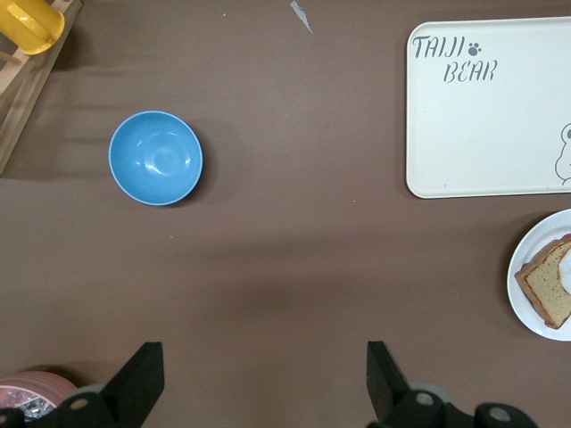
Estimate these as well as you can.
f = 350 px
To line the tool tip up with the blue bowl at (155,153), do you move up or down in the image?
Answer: Up.
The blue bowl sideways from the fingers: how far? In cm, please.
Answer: 19.4 cm to the left.
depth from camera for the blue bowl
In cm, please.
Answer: 52.9 cm.
